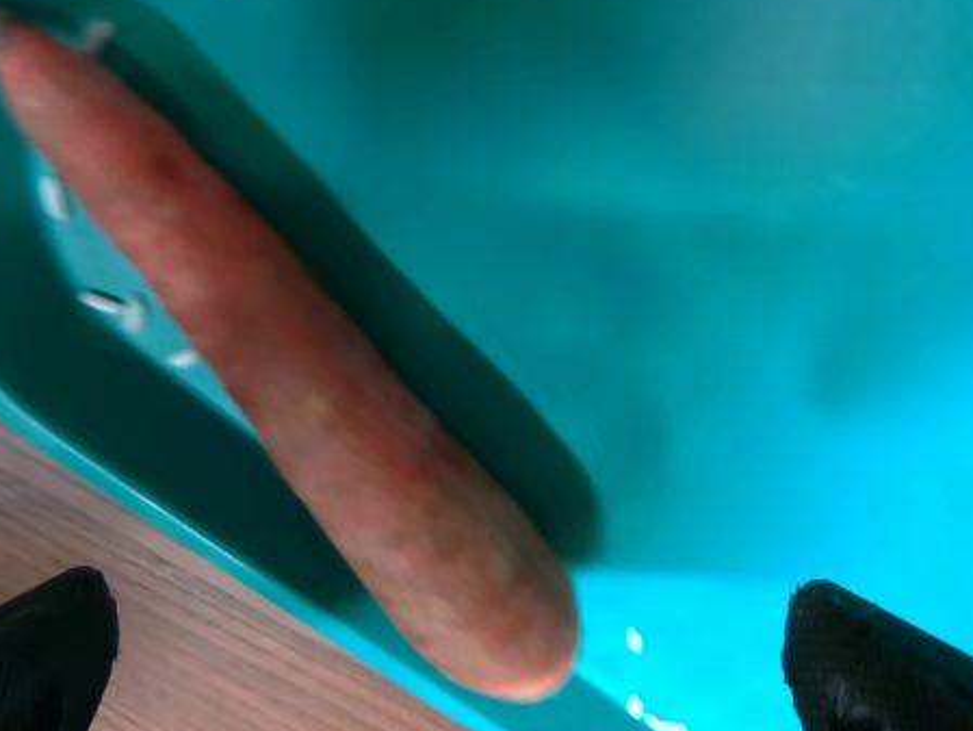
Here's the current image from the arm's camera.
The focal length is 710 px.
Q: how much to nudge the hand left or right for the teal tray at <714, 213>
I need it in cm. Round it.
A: 4 to the right
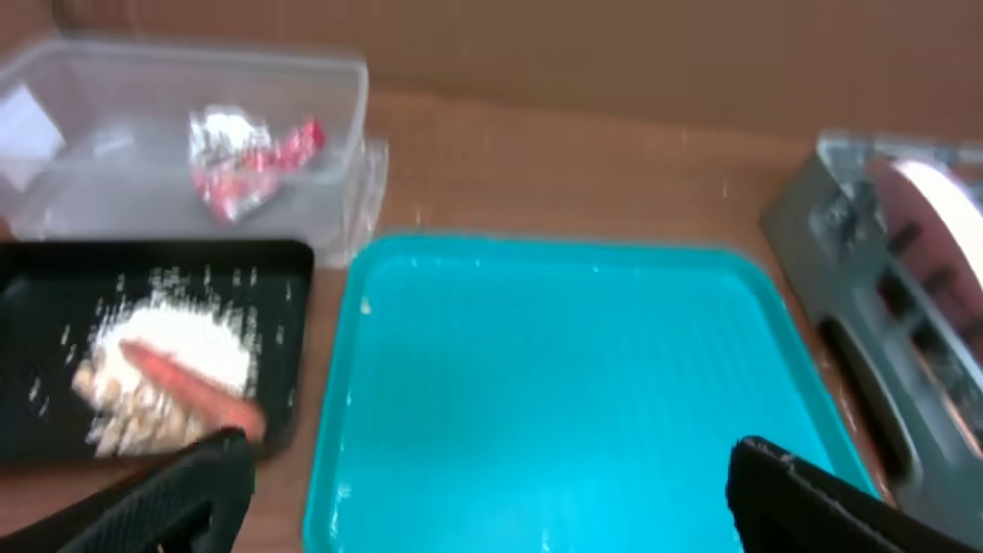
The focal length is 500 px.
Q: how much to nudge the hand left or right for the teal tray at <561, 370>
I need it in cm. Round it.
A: 6 to the right
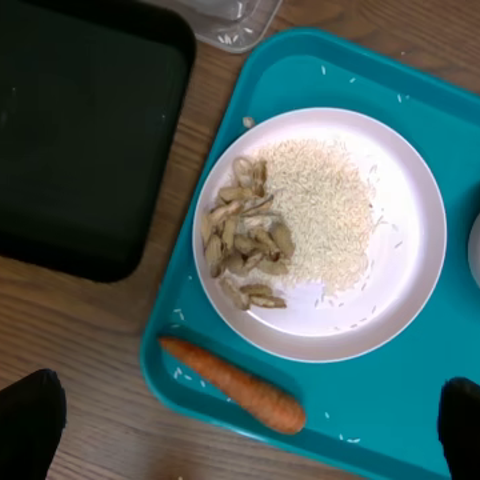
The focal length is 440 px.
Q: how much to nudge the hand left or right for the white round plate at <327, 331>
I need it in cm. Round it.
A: 6 to the right
